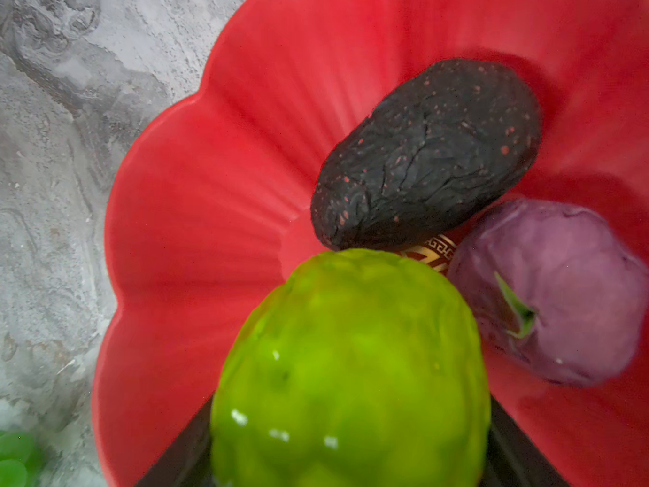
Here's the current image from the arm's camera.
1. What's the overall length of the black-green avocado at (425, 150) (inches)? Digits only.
3.4
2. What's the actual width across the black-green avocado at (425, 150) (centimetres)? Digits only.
4.9
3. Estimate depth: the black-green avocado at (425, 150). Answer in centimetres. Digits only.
10.4
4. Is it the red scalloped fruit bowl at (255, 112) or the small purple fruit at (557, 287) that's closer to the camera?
small purple fruit
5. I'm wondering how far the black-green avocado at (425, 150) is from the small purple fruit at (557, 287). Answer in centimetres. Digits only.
5.4
